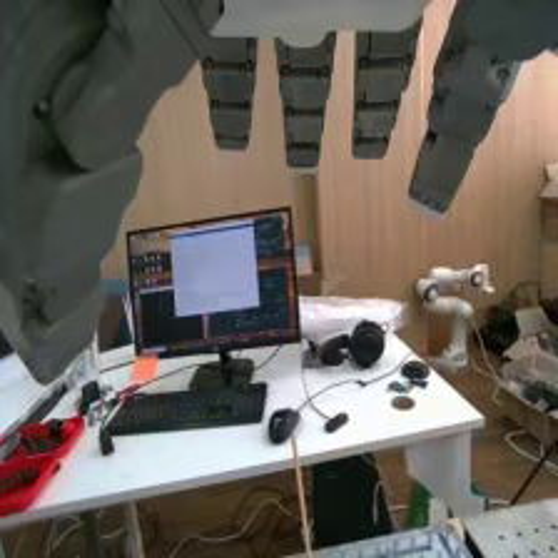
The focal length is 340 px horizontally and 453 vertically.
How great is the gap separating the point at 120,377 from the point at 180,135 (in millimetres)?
1823

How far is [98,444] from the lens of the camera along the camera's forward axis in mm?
881

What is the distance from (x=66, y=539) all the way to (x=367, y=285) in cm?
221.2

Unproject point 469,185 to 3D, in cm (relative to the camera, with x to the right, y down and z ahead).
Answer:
(152.3, -56.7, 276.4)

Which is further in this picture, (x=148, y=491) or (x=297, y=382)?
(x=297, y=382)

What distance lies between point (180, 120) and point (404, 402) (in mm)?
2396

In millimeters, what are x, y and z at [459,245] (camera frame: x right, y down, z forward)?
(1461, -202, 2805)

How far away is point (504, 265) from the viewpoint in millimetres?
2874

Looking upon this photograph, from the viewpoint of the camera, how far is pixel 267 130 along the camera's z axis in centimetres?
271.5

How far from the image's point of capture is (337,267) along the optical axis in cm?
265.7

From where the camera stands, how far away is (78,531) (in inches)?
65.63

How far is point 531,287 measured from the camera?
289.9cm

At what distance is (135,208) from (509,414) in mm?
2823

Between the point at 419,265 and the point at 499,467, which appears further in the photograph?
the point at 419,265

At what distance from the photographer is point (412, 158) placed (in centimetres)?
265.2

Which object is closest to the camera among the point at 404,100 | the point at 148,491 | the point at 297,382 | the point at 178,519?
the point at 148,491

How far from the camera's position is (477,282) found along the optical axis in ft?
8.29

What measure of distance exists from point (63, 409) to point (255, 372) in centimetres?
60.7

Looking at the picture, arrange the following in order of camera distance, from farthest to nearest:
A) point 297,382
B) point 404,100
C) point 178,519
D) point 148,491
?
point 404,100
point 178,519
point 297,382
point 148,491

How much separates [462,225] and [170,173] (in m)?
2.38

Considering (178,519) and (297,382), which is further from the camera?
(178,519)

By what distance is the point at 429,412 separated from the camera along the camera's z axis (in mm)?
826

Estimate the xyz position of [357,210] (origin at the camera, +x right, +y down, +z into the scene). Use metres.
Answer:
(0.575, -0.390, 2.629)
